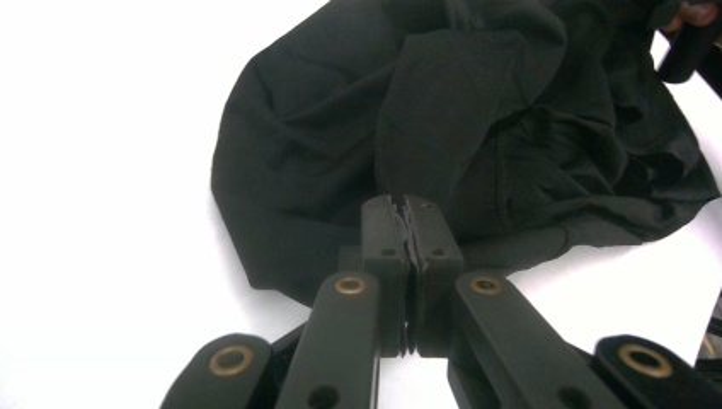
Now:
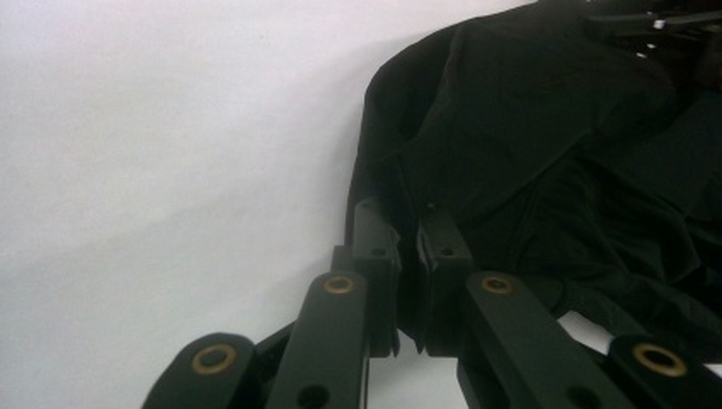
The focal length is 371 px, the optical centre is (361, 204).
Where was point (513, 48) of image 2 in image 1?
[417, 22]
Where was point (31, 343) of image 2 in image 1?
out of view
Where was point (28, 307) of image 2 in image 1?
out of view
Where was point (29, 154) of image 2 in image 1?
out of view
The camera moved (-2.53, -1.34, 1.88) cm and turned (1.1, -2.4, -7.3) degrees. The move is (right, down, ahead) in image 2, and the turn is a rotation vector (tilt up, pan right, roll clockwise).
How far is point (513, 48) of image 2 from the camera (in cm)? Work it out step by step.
In image 1: (417, 22)
Lens distortion: small
Corrected for the turn = (417, 22) rotated by (-1.1, 2.4, 7.3) degrees = (455, 39)
Shift in x = 455 - 513 = -58 px
Pixels from centre = 455 - 361 = 94 px
Depth = (focal length × move right - pixels from centre × move ahead) / shift = (371 × (-2.53) - 94 × 1.88) / (-58) = (-938.63 - 176.72) / (-58) = -1115.35 / (-58) = 19.2 cm
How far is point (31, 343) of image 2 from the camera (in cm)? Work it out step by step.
In image 1: out of view, so can't triangulate
Depth ≈ 9.3 cm
